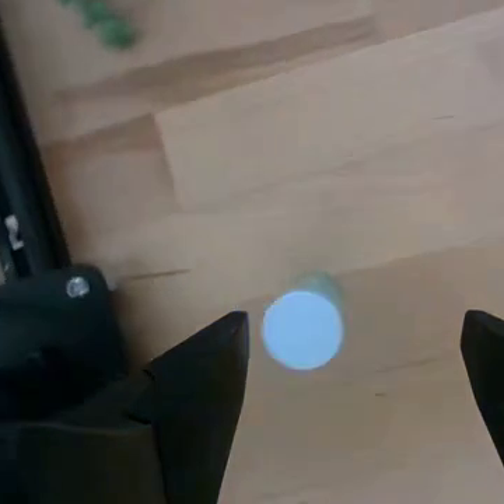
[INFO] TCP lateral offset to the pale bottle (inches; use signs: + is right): -0.5
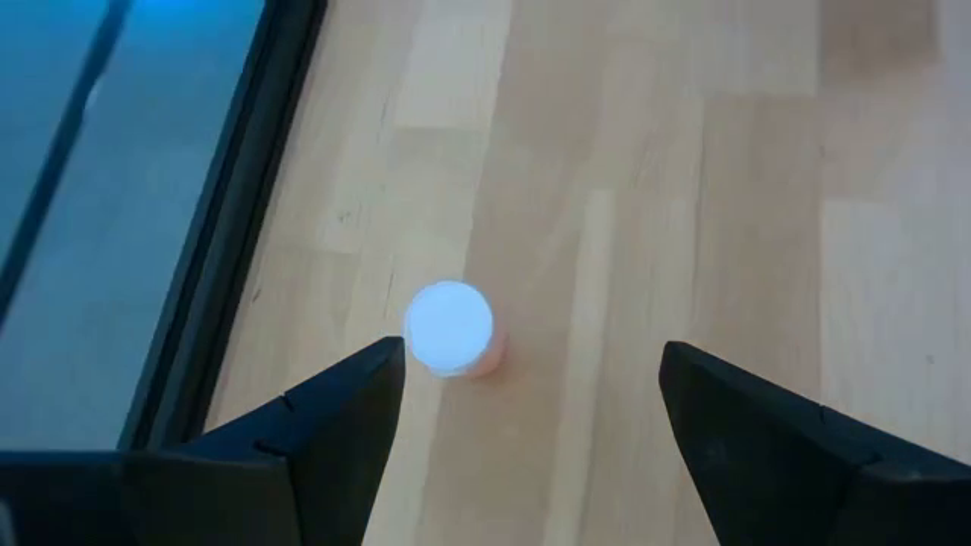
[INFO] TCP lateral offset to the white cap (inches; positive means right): -0.8
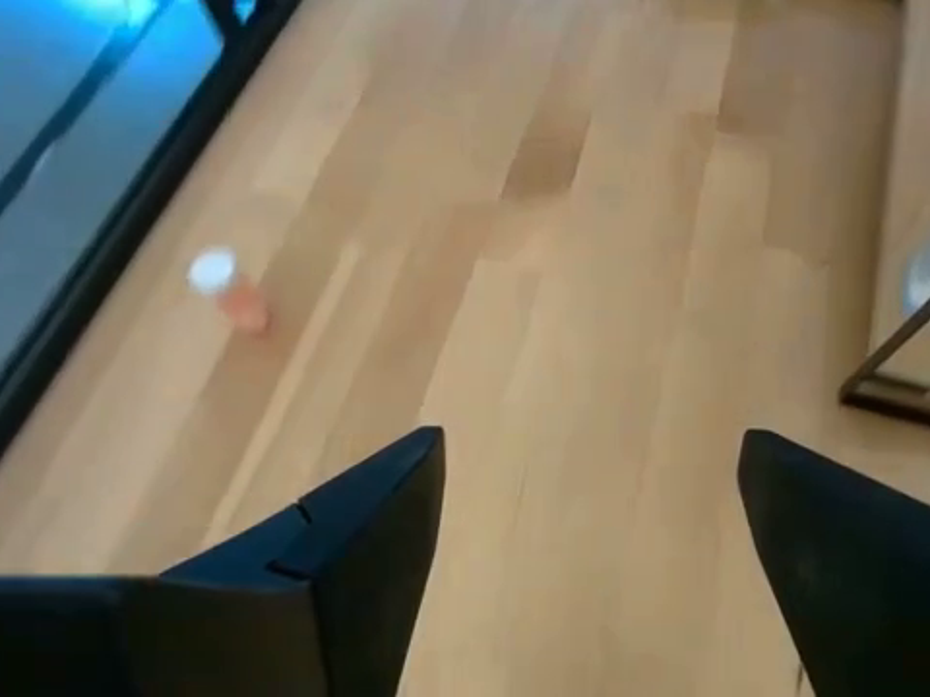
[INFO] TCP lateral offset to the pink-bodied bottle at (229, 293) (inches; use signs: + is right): -7.7
